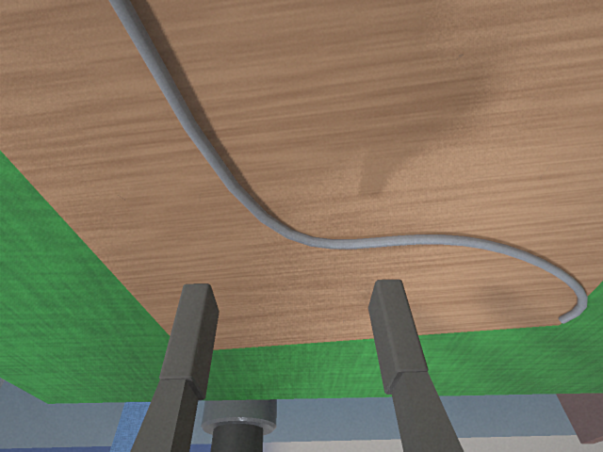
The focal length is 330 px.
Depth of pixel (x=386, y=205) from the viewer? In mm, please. roughly 163 millimeters
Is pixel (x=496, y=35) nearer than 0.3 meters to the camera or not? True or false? true
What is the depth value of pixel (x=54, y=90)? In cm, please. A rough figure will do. roughly 12 centimeters
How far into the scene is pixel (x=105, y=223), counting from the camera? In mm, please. roughly 167 millimeters
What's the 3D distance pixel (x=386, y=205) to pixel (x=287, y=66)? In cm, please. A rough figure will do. roughly 8 centimeters
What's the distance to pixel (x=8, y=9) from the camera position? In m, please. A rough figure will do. roughly 0.10 meters
